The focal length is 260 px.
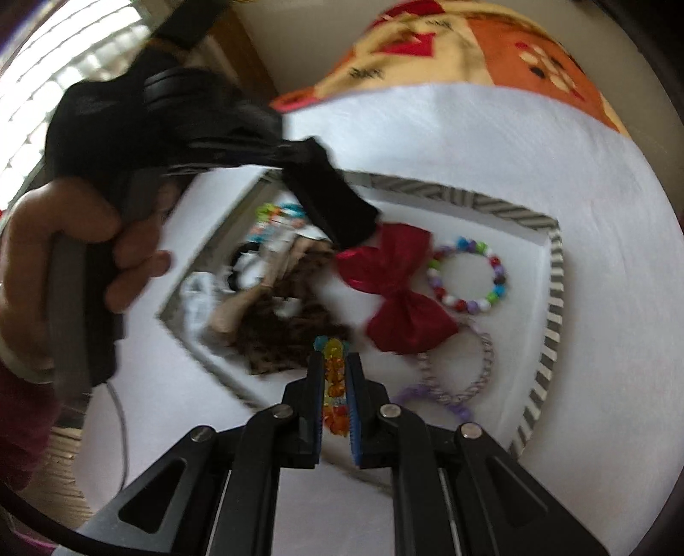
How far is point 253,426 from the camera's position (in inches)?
2.75

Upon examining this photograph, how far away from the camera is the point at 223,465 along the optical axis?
6.2cm

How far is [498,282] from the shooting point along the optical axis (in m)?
0.17

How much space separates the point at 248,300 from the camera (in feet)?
0.64

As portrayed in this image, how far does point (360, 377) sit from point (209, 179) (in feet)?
1.50

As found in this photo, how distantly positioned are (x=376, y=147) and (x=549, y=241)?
212mm

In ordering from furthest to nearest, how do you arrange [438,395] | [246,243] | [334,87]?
[334,87] > [246,243] > [438,395]

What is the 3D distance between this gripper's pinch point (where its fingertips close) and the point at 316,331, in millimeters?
62

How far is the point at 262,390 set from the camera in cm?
20.3

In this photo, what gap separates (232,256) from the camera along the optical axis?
268 mm

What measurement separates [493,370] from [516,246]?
114 millimetres

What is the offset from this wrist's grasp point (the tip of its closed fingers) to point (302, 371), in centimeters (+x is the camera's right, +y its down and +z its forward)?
(-2.4, 2.7, 7.2)

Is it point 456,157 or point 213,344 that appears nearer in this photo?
point 213,344

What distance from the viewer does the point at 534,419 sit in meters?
0.10

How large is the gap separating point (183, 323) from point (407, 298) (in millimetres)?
236

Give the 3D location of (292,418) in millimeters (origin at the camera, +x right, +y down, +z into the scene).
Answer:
(-12, 40, 76)

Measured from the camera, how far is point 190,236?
1.155 ft

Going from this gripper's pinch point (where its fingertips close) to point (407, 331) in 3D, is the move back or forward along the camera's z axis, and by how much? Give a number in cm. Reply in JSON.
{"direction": "forward", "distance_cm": 4.5}

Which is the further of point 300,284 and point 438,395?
point 300,284

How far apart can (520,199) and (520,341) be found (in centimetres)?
14.9

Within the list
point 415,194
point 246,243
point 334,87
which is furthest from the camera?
point 334,87

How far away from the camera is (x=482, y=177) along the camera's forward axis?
0.720ft

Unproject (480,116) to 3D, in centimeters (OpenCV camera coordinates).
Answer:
(17.4, -20.3, 21.4)

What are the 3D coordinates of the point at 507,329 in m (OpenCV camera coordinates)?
(0.133, 0.028, 0.163)

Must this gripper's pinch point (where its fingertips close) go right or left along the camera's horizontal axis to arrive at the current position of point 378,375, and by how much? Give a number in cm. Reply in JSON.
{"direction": "right", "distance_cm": 3.4}

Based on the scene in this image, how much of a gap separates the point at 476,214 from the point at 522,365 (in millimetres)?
135

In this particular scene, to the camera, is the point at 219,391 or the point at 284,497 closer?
the point at 284,497
